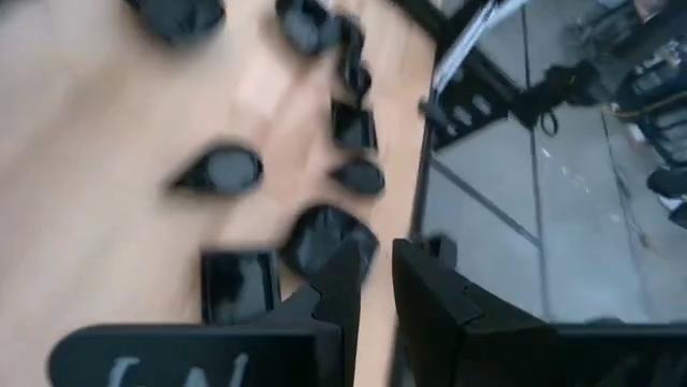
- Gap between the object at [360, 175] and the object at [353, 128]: 0.009 metres
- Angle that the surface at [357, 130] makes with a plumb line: 80 deg
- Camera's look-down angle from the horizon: 49 deg
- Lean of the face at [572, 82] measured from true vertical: 17 deg
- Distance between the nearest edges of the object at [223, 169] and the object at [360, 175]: 0.082 metres
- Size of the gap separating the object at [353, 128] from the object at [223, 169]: 0.105 metres
